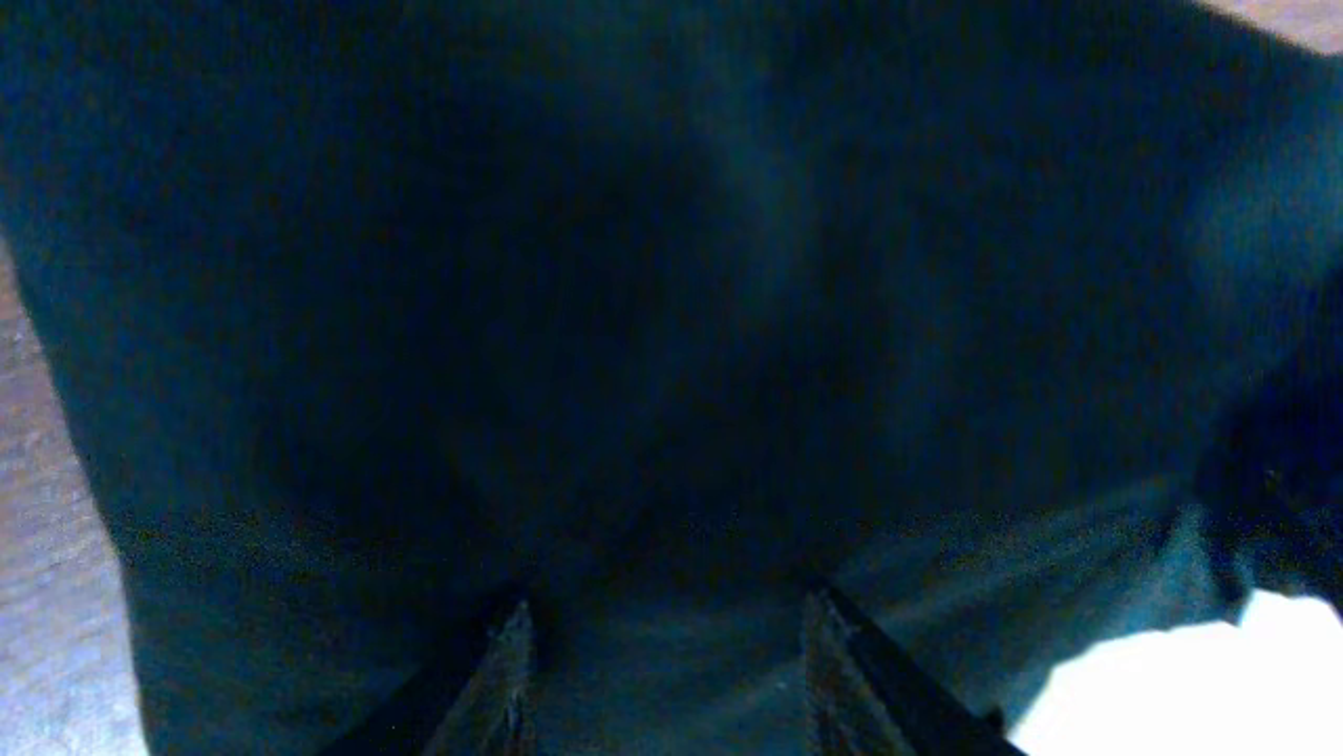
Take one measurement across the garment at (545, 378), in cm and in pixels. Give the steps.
Physical span ≈ 21.4 cm
Edge pixels: (55, 378), (1260, 378)
Span in pixels = 1260 − 55 = 1205 px
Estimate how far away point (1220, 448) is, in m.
0.15
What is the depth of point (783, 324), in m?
0.11
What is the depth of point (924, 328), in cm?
12.2
